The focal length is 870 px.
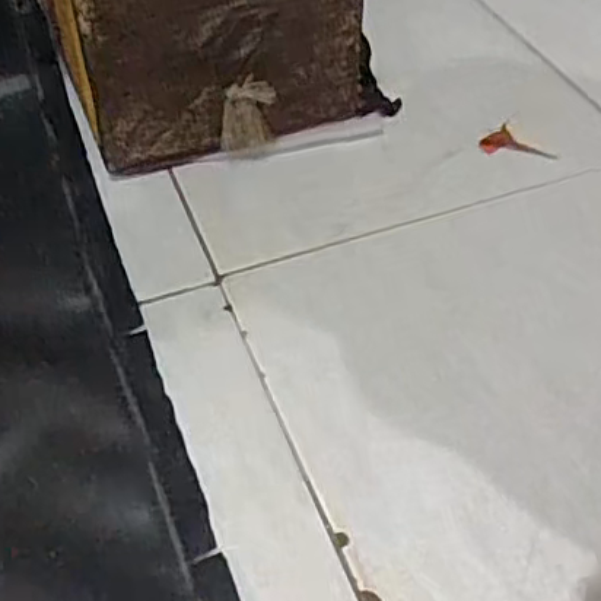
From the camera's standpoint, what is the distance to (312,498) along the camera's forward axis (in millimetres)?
538

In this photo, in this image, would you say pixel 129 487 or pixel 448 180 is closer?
pixel 129 487

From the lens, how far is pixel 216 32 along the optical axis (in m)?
0.675

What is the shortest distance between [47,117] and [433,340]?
1.336ft

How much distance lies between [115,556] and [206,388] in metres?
0.127

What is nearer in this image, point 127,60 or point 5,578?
point 5,578

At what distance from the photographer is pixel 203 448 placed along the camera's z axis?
1.855 feet

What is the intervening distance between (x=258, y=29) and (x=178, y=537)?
1.301 feet

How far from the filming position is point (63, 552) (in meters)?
0.516

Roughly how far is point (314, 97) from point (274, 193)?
0.099 metres

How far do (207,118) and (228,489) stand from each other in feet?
1.057

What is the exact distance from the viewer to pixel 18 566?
509mm

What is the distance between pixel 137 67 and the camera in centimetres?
66.8

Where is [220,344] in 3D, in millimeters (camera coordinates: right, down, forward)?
(-57, 31, 623)

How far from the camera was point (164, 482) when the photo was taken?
547 millimetres

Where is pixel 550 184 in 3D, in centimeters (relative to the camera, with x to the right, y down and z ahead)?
(21.2, -9.9, 73.1)

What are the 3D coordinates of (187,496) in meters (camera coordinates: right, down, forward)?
(-0.069, 0.120, 0.541)

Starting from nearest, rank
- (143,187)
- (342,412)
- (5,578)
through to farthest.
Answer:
(5,578) < (342,412) < (143,187)

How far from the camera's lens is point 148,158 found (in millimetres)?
725

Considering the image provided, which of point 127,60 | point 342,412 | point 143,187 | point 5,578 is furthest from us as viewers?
point 143,187

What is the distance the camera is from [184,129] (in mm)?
718

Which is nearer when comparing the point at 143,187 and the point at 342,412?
the point at 342,412

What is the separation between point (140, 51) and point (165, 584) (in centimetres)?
39.0
